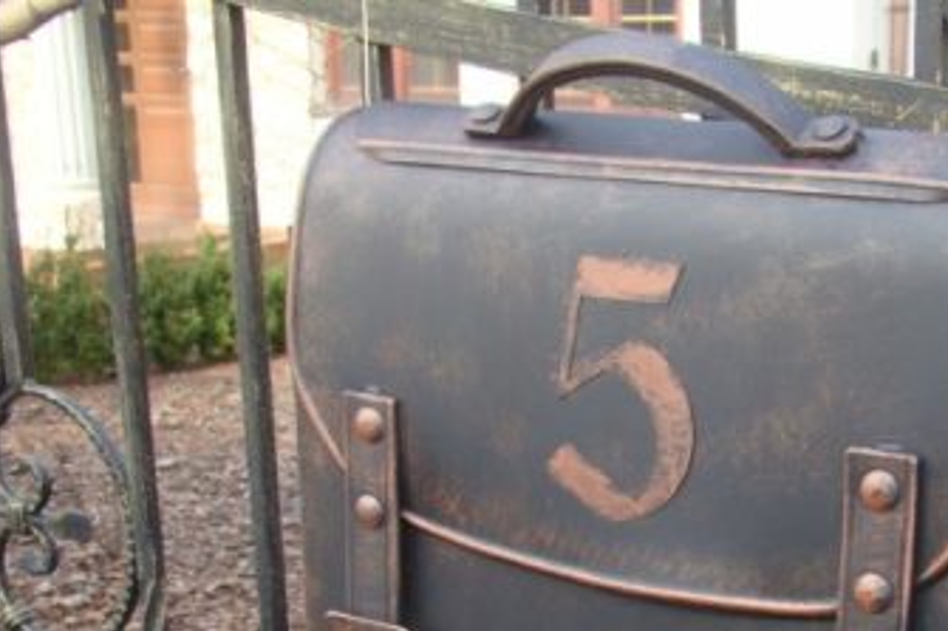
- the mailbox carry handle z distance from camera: 122 centimeters
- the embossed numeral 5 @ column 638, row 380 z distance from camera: 124 centimeters
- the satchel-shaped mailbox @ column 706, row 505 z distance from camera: 123 centimeters
